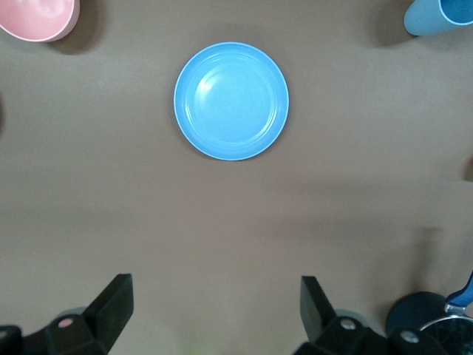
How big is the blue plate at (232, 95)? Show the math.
Real size ≈ 19.9 cm
Opposite edges: (231, 42), (231, 160)
Apparent size = 160 − 42 = 118 px
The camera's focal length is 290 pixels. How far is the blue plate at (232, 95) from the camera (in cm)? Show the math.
Distance = focal length × real size ÷ apparent size = 290 × 19.9 ÷ 118 = 48.9 cm
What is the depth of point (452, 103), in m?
0.520
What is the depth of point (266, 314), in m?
0.606
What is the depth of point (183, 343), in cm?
62.0
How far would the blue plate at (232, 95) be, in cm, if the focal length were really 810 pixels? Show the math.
Distance = focal length × real size ÷ apparent size = 810 × 19.9 ÷ 118 = 136.6 cm
